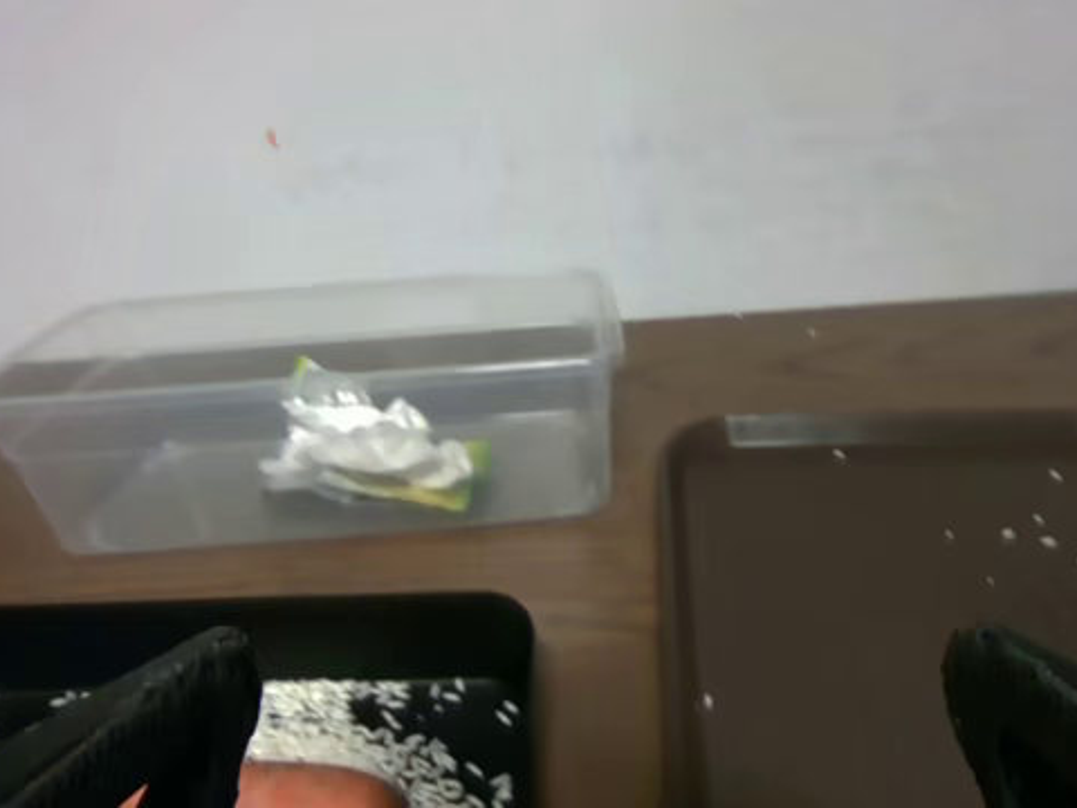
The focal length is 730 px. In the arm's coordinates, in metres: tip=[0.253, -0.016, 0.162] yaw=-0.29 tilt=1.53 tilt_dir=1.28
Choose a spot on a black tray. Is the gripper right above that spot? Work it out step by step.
Black tray: at (32, 652)
Going straight down, the gripper lands: below the image
Gap right in the image ≈ -0.241 m
Gap up in the image ≈ 0.147 m
Image right, in the arm's axes = (cos(yaw), sin(yaw)) = (cos(-0.29), sin(-0.29)) = (0.958, -0.286)
Image up, in the arm's axes = (-sin(yaw), cos(yaw)) = (0.286, 0.958)
Move = gap right × image right + gap up × image up = -0.241 × (0.958, -0.286) + 0.147 × (0.286, 0.958) = (-0.189, 0.210) m
Goal = tip + move = (0.253, -0.016) + (-0.189, 0.210) = (0.064, 0.194) m
Length of the move = √((-0.189)² + 0.210²) = 0.283 m
Lined up (within 0.02 m)? 0.283 ≥ 0.02, so no
